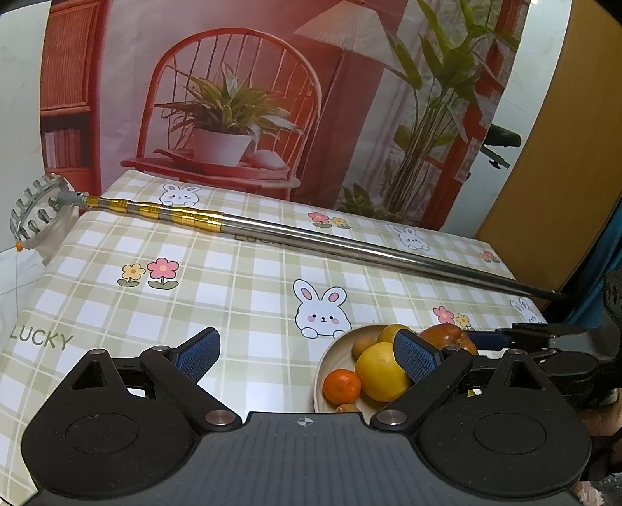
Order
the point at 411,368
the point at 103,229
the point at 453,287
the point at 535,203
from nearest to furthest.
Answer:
1. the point at 411,368
2. the point at 103,229
3. the point at 453,287
4. the point at 535,203

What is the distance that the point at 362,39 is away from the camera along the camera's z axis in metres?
0.502

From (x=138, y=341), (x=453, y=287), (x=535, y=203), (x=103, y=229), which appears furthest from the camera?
(x=535, y=203)

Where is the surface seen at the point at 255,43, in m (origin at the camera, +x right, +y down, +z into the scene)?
(-0.105, -0.465, 0.482)

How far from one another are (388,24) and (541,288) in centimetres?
73.1

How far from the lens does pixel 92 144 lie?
0.531m

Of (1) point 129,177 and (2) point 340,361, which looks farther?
(1) point 129,177

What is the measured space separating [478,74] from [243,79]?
622 millimetres

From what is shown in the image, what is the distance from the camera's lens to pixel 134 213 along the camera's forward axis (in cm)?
39.3

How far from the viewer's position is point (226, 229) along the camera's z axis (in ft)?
1.356

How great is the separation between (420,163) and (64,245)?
82.9 cm

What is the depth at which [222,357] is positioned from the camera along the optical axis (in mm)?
274

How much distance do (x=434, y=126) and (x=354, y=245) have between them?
19.14 inches

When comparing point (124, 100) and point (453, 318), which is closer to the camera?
point (453, 318)

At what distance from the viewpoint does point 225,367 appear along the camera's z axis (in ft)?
0.874

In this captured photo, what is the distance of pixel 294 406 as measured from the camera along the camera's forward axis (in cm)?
25.4

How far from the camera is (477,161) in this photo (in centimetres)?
100.2

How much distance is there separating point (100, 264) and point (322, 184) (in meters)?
0.582

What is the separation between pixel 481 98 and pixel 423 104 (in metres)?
0.205

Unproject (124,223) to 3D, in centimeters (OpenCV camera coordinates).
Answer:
(-27.4, -6.0, 37.8)

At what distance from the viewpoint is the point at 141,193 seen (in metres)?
0.448

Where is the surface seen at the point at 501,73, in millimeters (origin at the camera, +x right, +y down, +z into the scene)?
(564, -545, 558)

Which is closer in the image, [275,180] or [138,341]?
[138,341]
